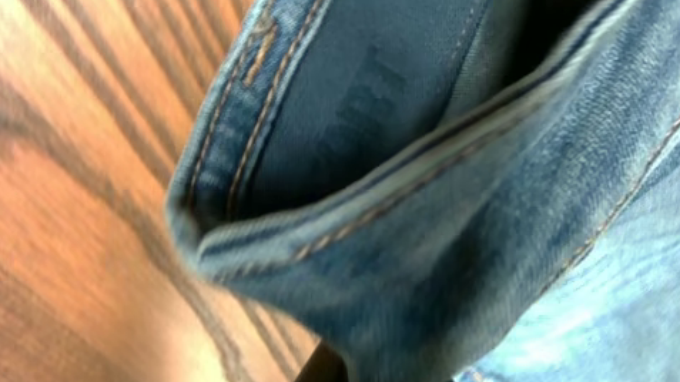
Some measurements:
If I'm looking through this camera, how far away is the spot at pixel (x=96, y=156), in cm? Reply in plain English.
From the lens, the spot at pixel (x=96, y=156) is about 14.9cm away.
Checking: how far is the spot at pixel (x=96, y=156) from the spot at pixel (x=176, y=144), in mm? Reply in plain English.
The spot at pixel (x=96, y=156) and the spot at pixel (x=176, y=144) are 24mm apart.
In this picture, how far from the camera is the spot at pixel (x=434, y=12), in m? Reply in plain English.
The range from the camera to the spot at pixel (x=434, y=12) is 0.128m.
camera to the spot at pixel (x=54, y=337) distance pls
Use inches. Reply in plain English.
From the lens, the spot at pixel (x=54, y=337) is about 7.1in away.
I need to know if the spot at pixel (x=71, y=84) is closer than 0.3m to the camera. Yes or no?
Yes
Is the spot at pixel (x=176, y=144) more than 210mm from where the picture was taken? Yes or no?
No
